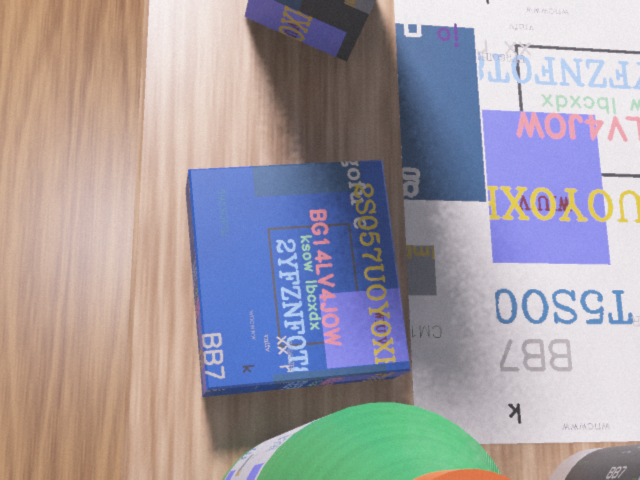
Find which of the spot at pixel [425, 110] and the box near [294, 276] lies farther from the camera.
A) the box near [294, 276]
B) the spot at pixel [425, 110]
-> B
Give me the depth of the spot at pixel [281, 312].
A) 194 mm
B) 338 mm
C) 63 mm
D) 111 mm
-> B
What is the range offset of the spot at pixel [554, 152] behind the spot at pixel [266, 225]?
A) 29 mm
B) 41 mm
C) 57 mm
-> C
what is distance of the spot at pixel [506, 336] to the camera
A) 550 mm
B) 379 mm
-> B
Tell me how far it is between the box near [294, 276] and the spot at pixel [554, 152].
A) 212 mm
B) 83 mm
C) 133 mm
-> C
